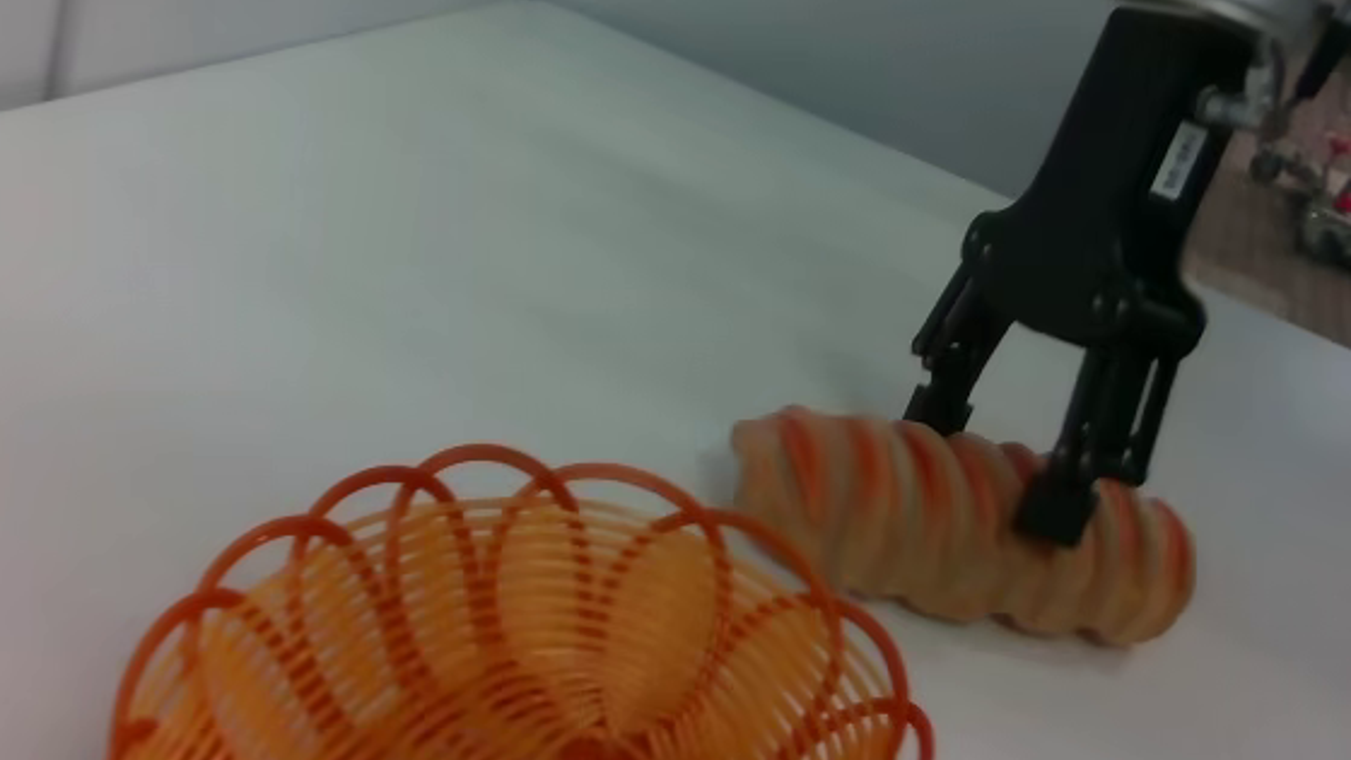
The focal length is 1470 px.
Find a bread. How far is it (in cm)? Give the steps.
Pixel: (881, 490)
Edge pixels: (737, 481), (1196, 577)
Span in pixels = sqrt((1196 - 737)**2 + (577 - 481)**2) = 469 px
True span ~ 13.0 cm
Distance from the camera = focal length * true span / span in pixels = 1470 * 13.0 / 469 = 40.7 cm
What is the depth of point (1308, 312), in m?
2.228
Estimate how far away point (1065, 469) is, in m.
0.390
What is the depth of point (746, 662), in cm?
32.7
